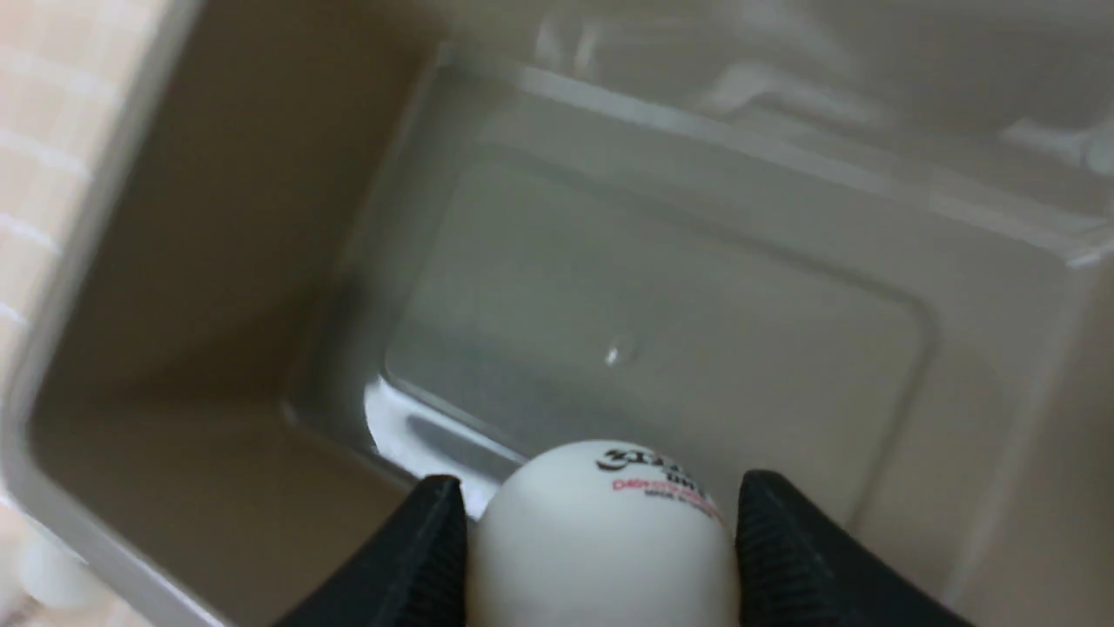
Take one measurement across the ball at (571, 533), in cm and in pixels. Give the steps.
Real span ≈ 3.5 cm
Endpoints: (473, 533), (728, 533)
Apparent span = 728 - 473 = 255 px
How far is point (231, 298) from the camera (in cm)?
28.0
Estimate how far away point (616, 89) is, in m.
0.278
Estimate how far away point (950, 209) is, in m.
0.235
